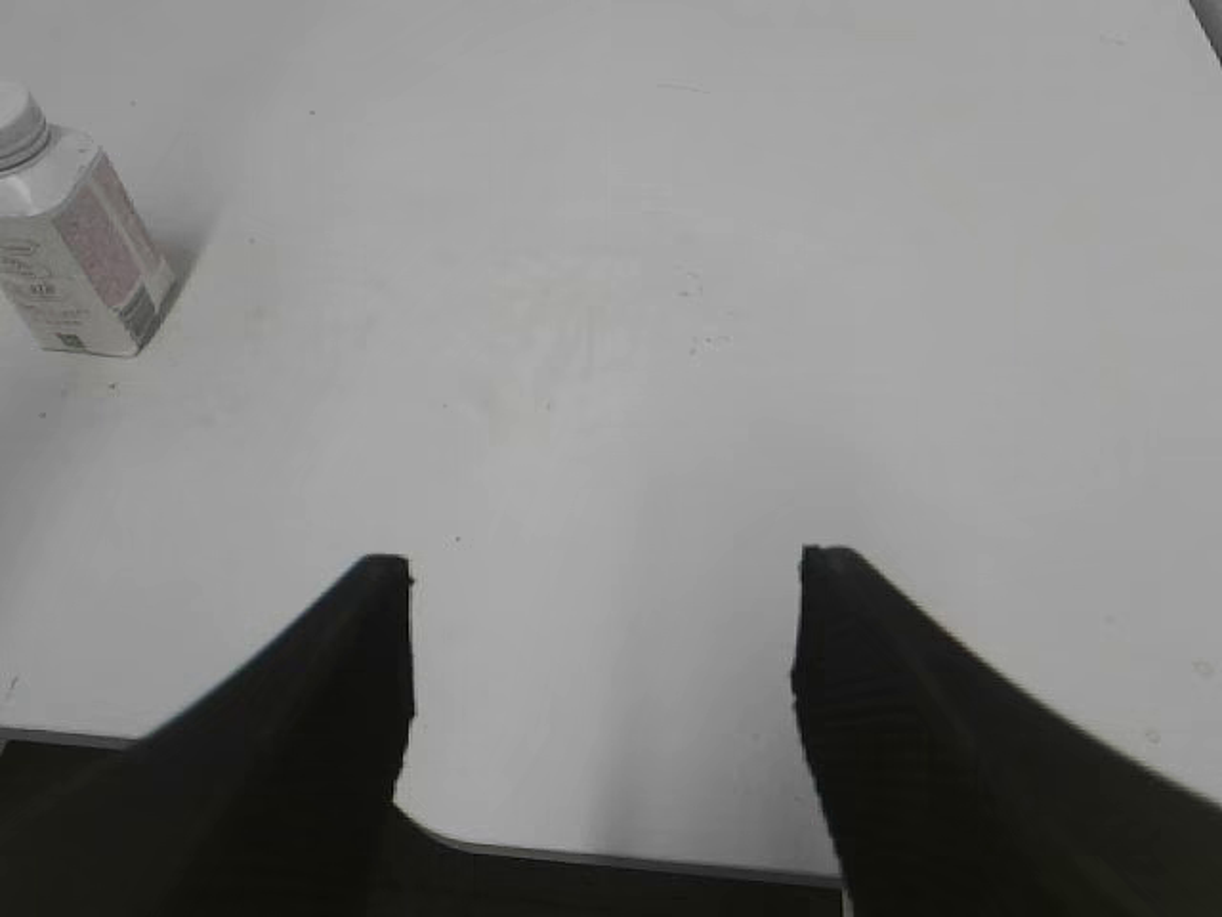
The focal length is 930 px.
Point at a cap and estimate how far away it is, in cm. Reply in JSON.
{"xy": [18, 127], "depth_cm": 36.2}
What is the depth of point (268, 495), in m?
0.393
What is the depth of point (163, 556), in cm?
37.7
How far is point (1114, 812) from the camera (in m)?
0.067
